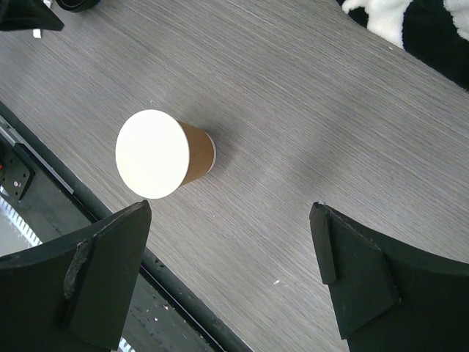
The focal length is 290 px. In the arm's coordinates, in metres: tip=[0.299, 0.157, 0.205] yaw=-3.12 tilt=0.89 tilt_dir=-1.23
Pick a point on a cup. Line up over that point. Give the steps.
Cup: pixel (163, 153)
Where the gripper would land: (293, 185)
Error right in the picture ≈ -0.109 m
Error up in the picture ≈ 0.034 m
Picture right, in the arm's axes = (cos(yaw), sin(yaw)) = (cos(-3.12), sin(-3.12)) = (-1.000, -0.022)
Picture up, in the arm's axes = (-sin(yaw), cos(yaw)) = (0.022, -1.000)
Move = error right × picture right + error up × picture up = -0.109 × (-1.000, -0.022) + 0.034 × (0.022, -1.000) = (0.110, -0.032) m
Target = tip + move = (0.299, 0.157) + (0.110, -0.032) = (0.409, 0.125) m
Distance to move = √(0.110² + (-0.032)²) = 0.115 m
Lined up before moving (within 0.02 m)? 0.115 ≥ 0.02, so no
